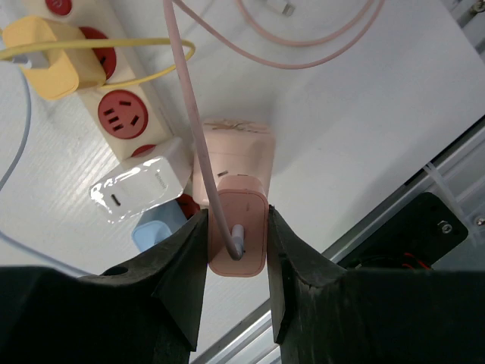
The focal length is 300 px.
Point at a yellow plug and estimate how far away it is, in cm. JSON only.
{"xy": [74, 70], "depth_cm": 17.0}
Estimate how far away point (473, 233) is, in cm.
30.3
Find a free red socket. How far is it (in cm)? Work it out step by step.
Position in the image: (122, 110)
Endpoints: (106, 131), (139, 99)
Size in the image = √((139 − 106)² + (131 − 99)²) = 46 px
Physical size ≈ 3.6 cm
Distance = focal length × physical size ÷ size in the image = 300 × 3.6 ÷ 46 = 23.5 cm
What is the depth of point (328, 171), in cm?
27.8
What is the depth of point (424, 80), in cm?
25.2
